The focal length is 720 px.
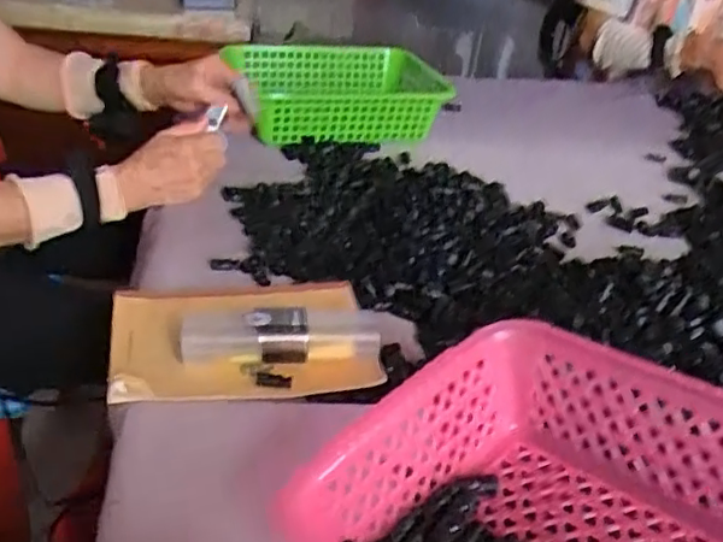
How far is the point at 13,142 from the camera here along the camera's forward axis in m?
1.02

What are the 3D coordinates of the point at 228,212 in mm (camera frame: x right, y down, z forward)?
(-151, -65, 815)

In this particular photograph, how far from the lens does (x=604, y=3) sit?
131.3cm

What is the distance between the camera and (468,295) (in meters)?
0.67

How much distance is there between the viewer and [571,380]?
45.3cm

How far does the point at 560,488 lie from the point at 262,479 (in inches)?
7.56

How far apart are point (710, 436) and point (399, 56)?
82.5cm

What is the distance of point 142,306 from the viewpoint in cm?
60.6

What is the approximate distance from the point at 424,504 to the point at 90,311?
503mm

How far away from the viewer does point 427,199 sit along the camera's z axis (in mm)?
768

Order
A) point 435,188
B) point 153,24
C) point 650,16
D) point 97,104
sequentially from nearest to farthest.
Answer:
point 435,188, point 97,104, point 650,16, point 153,24

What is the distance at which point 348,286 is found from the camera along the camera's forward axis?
669 mm

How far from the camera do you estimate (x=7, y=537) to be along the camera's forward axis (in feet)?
2.58

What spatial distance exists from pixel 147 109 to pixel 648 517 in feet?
2.46

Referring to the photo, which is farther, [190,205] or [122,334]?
[190,205]

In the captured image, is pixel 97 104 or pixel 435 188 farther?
pixel 97 104

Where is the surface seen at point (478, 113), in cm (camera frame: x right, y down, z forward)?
(17.6, -23.5, 111.7)

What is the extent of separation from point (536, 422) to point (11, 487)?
1.987 ft

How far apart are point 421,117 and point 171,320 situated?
53.2 centimetres

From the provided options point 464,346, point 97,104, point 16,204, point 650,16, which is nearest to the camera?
point 464,346

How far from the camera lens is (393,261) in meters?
0.70

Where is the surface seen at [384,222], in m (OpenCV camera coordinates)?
(0.023, -0.048, 0.736)

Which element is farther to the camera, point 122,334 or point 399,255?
point 399,255
